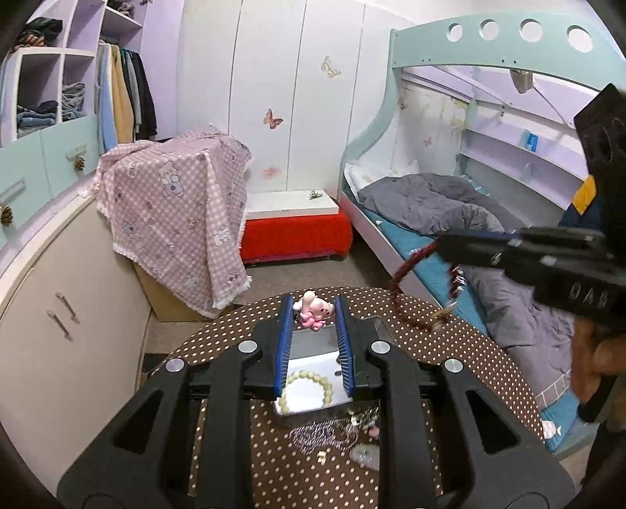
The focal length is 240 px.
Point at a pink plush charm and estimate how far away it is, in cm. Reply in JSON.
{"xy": [313, 310], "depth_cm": 11.7}
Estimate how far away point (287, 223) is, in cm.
136.9
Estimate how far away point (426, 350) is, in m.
0.302
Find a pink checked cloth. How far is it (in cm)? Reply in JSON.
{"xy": [172, 200], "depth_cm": 75.1}
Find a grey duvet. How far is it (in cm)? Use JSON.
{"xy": [427, 204], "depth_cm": 124.1}
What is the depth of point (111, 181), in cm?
62.9
